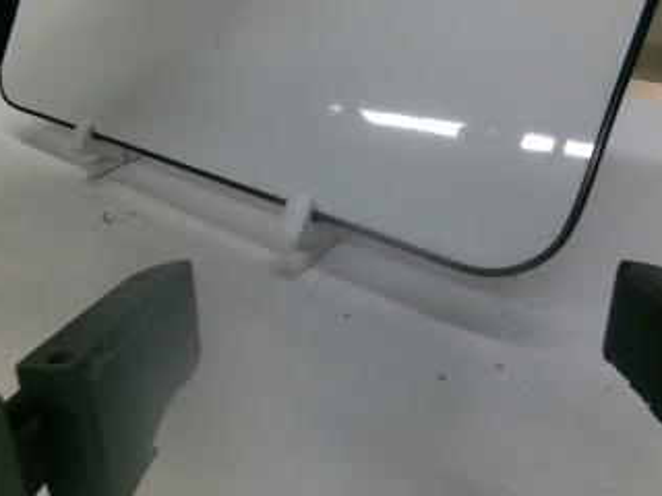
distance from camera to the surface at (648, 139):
28 centimetres.
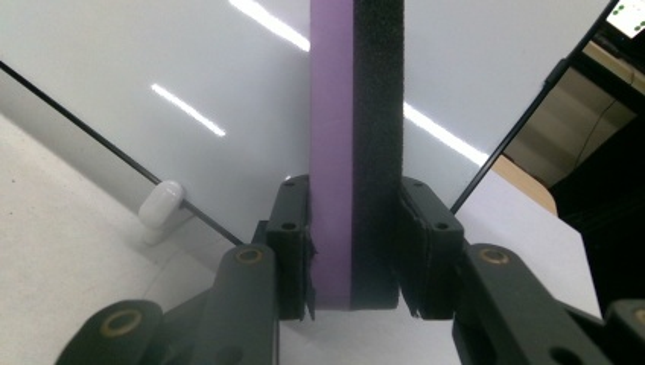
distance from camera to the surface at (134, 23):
14 centimetres.
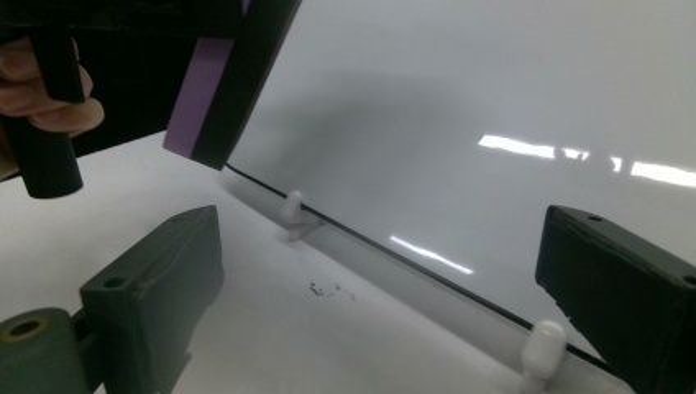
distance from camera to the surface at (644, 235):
14 centimetres.
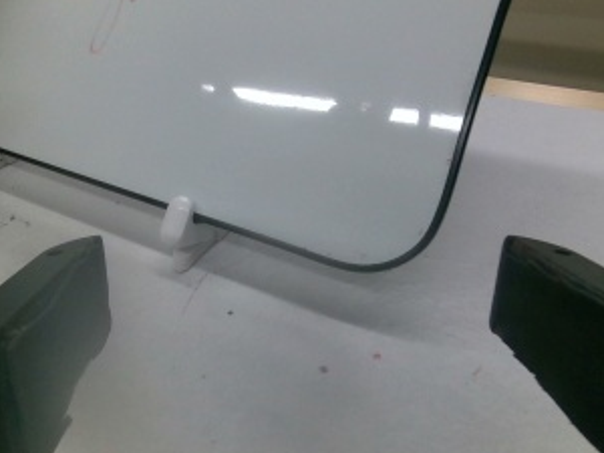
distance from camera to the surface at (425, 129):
17 centimetres.
